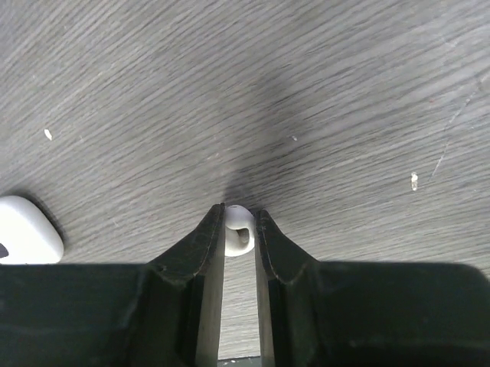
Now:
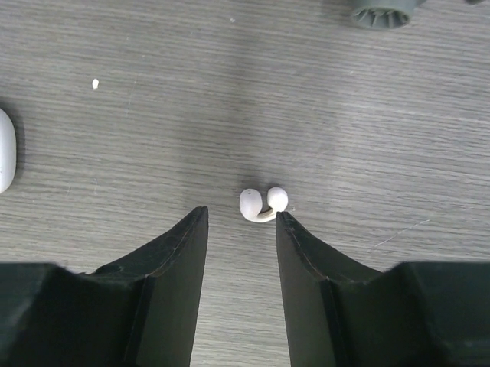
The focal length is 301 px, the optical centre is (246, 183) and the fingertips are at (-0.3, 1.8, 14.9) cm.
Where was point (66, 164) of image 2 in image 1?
[83, 212]
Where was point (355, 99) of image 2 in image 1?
out of view
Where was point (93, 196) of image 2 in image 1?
[117, 229]
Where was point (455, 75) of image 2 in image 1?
out of view
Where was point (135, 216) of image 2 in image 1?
[157, 229]
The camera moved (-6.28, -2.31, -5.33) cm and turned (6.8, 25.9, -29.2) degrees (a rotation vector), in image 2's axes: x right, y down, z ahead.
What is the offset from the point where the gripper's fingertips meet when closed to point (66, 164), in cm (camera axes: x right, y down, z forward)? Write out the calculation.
Match in image 1: (83, 212)
Lens distortion: small
With the camera's turn undone = (83, 212) rotated by (-6.8, -25.9, 29.2) degrees = (-166, 99)
Shift in x = -166 - 66 = -232 px
Pixels from centre = -166 - 246 = -412 px
Depth = (focal length × move right - pixels from centre × move ahead) / shift = (301 × (-6.28) - (-412) × (-5.33)) / (-232) = (-1890.28 - 2195.96) / (-232) = -4086.24 / (-232) = 17.6 cm
Right of the camera = (x - centre x) × depth / focal length = (66 - 246) × 17.6 / 301 = -10.5 cm
Down from the camera = (y - centre y) × depth / focal length = (164 - 183) × 17.6 / 301 = -1.1 cm
Offset = (right, down, depth) - fingertips = (-10.5, -1.1, 17.6) - (-0.3, 1.8, 14.9) = (-10.2, -2.9, 2.7) cm
Between the fingers? no
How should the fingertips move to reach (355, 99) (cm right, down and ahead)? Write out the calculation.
Match in image 1: out of view, so can't triangulate
Estimated depth ≈ 16.7 cm
Right of the camera = (x - centre x) × depth / focal length = (355 - 246) × 16.7 / 301 = 6.0 cm
Down from the camera = (y - centre y) × depth / focal length = (99 - 183) × 16.7 / 301 = -4.7 cm
Offset = (right, down, depth) - fingertips = (6.0, -4.7, 16.7) - (-0.3, 1.8, 14.9) = (6.3, -6.5, 1.8) cm
Between the fingers? no
